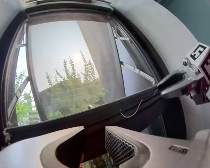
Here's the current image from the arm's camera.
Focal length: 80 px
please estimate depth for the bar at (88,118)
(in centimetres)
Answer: 17.5
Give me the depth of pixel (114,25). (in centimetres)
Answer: 58.6
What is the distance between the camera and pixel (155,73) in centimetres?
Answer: 38.6
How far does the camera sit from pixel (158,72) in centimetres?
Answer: 38.7
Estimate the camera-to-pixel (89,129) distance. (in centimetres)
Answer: 16.4
